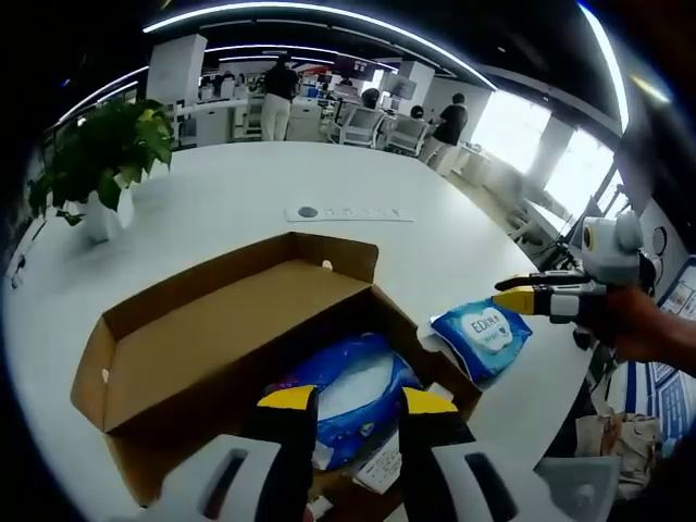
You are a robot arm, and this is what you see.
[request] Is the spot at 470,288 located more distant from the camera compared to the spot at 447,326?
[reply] yep
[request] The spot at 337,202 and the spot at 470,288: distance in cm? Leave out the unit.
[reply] 34.0
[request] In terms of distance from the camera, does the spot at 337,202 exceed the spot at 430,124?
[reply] nope
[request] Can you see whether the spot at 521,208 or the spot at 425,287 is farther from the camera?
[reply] spot at 521,208
